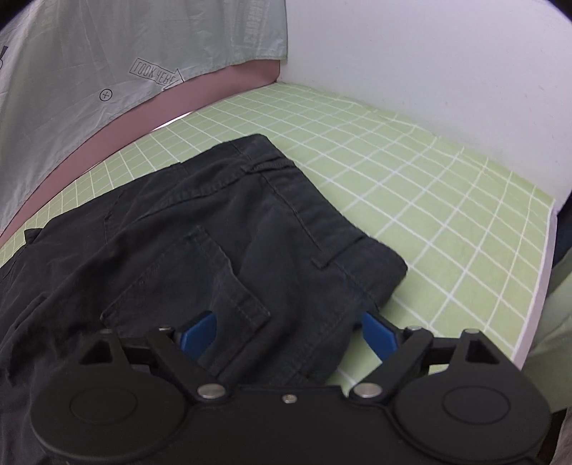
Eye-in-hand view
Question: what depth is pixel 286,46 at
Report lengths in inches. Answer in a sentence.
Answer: Pixel 286,46 has a depth from the camera of 20.0 inches.

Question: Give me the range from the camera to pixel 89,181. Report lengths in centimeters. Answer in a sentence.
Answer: From where the picture was taken, pixel 89,181 is about 39.2 centimeters away.

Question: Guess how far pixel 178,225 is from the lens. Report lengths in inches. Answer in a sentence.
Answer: In this image, the depth of pixel 178,225 is roughly 9.4 inches.

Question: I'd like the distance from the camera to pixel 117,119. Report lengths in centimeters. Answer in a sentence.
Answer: The estimated depth of pixel 117,119 from the camera is 42.8 centimeters.

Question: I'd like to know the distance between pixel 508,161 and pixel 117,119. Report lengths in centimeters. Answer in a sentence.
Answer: The 3D distance between pixel 508,161 and pixel 117,119 comes to 74.0 centimeters.

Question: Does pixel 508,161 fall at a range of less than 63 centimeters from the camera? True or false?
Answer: True.

